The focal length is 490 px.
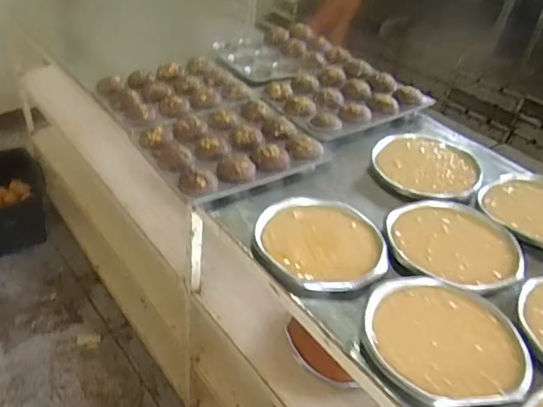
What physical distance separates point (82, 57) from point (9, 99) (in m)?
0.733

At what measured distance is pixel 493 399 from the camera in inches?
26.03

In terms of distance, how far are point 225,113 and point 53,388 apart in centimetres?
104.2

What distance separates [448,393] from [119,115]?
0.806 m

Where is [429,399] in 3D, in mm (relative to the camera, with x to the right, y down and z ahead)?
(189, 244, 649)

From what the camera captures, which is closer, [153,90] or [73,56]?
[153,90]

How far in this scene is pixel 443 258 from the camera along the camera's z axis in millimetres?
843

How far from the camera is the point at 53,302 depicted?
169.2cm

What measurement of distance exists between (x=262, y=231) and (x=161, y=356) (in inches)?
34.26

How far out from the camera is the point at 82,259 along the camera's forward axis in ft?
6.109

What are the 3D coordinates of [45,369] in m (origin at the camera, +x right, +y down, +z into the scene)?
(-0.737, 0.543, 1.488)

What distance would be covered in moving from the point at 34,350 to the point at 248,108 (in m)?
1.108

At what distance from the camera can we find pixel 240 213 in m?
0.926

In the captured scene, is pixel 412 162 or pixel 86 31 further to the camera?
pixel 86 31

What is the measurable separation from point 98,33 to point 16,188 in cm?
73.3

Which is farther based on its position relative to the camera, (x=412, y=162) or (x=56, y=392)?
(x=56, y=392)

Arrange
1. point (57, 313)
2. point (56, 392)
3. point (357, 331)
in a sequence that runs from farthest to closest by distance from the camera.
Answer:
point (57, 313)
point (56, 392)
point (357, 331)

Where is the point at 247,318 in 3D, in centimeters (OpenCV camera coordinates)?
(-5.4, 23.5, 100.4)

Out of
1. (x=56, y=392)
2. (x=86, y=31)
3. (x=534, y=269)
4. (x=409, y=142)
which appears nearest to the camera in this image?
(x=534, y=269)

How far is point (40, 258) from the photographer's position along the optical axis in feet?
5.972

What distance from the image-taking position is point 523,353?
71.2 centimetres

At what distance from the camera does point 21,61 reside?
1.777 m

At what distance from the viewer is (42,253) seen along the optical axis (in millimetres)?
1835
